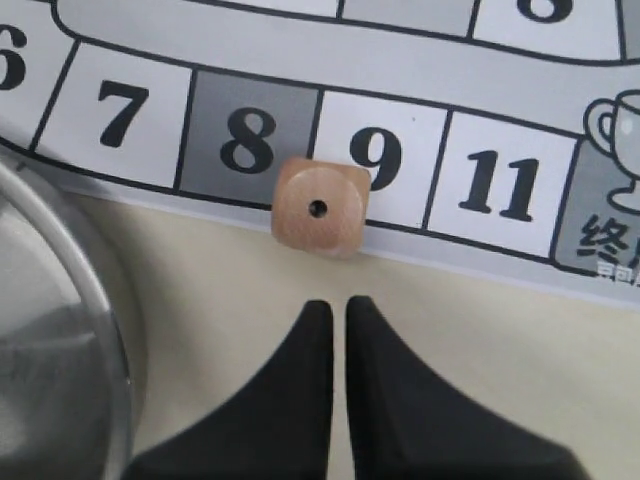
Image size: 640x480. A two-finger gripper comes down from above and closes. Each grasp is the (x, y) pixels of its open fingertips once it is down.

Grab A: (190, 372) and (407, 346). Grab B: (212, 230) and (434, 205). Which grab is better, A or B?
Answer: B

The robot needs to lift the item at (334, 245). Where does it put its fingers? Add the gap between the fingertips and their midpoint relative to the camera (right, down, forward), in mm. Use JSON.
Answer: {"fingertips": [[247, 198], [394, 212]], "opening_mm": 52, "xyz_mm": [1, -5, 174]}

